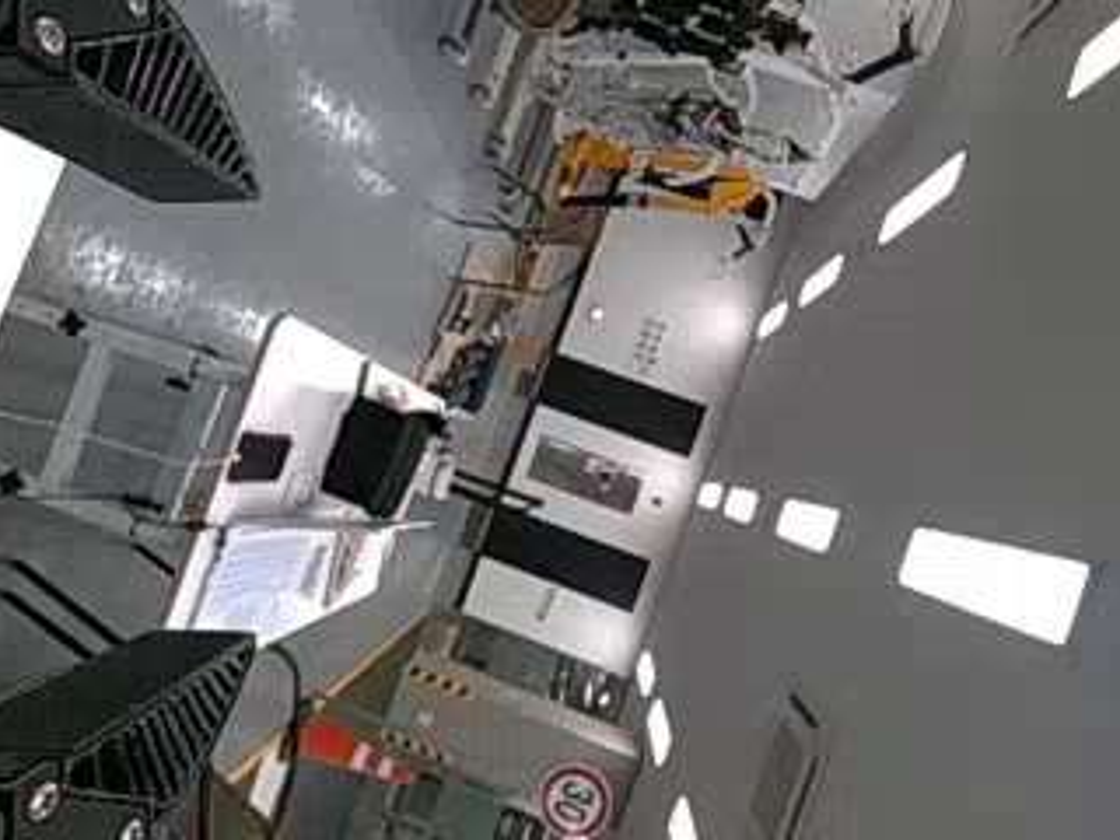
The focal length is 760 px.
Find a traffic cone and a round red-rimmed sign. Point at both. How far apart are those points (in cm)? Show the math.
Traffic cone: pixel (330, 743), depth ≈ 456.1 cm
Round red-rimmed sign: pixel (575, 789), depth ≈ 480.2 cm
Offset in the image plane ≈ 154.3 cm
Depth offset = 480.2 - 456.1 = 24.1 cm
Distance = √(offset in the image plane² + depth offset²) = √(154.3² + 24.1²) = 156.2 cm
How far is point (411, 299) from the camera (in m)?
3.834
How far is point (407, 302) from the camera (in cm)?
380.8
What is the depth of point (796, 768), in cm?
378.6
